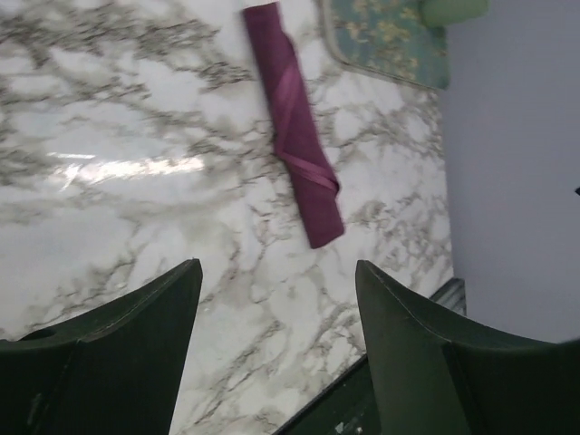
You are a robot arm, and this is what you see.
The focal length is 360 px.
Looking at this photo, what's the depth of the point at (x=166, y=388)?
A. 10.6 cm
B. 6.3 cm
A.
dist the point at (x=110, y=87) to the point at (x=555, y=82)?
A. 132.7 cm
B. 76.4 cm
B.
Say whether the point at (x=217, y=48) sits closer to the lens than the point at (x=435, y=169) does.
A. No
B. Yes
B.
